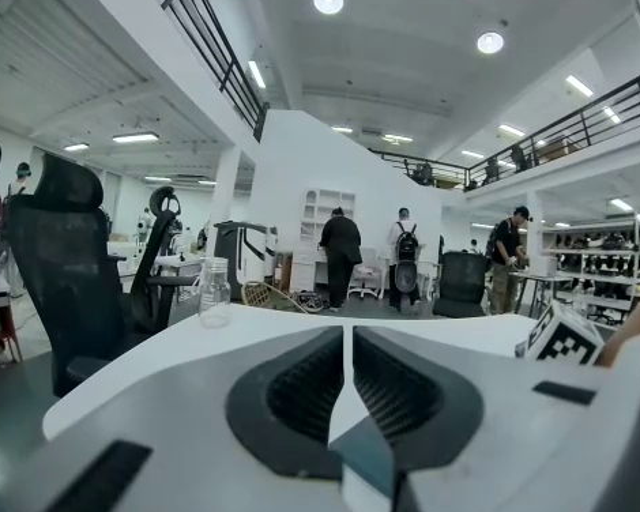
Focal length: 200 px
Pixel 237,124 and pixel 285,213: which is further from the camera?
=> I'd go with pixel 285,213.
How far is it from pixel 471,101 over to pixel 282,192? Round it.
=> I'd say 639 centimeters.
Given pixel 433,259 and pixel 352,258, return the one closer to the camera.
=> It looks like pixel 352,258 is nearer.
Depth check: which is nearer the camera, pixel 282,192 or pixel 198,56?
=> pixel 198,56
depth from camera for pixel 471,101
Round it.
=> Approximately 416 centimeters.
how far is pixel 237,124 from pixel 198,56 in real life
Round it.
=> 120 centimeters or so.
